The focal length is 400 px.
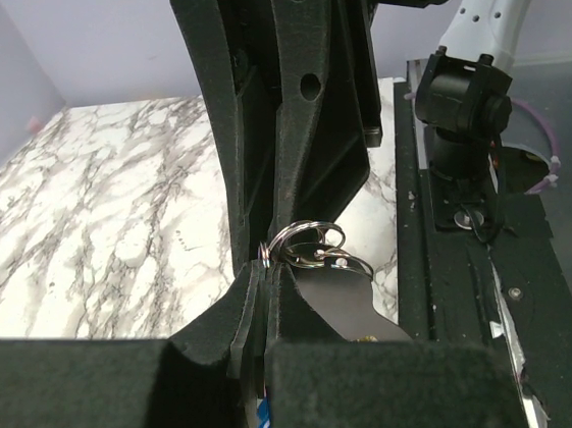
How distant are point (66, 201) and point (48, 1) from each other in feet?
1.347

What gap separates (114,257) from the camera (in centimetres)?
50.9

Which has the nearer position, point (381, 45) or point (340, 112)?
point (340, 112)

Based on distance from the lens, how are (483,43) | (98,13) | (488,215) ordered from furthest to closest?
(98,13) → (488,215) → (483,43)

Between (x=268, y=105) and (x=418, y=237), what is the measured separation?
0.319 m

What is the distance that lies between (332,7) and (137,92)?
0.809m

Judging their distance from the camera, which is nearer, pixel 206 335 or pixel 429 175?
pixel 206 335

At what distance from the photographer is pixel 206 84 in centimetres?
16.4

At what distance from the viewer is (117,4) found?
73.1 centimetres

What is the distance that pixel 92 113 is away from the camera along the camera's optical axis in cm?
83.2

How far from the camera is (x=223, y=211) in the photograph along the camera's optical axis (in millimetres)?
532

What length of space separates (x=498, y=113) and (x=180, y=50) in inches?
23.65

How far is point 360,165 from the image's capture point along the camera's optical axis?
0.629ft

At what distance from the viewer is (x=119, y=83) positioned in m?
0.847

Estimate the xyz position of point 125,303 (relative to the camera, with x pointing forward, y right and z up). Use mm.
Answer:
(451, -182, -102)

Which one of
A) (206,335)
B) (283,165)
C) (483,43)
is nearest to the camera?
(206,335)

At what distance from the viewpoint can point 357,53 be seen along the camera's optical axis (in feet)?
0.563

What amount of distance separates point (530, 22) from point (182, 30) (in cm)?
67.5

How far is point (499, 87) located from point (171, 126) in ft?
1.757

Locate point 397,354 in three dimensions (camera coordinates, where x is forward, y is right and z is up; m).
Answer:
(0.033, 0.009, -0.012)

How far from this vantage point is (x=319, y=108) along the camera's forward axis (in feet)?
0.488

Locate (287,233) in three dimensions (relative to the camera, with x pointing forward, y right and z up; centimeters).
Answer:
(15.0, 0.0, -0.7)

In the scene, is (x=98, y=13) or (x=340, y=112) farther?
(x=98, y=13)
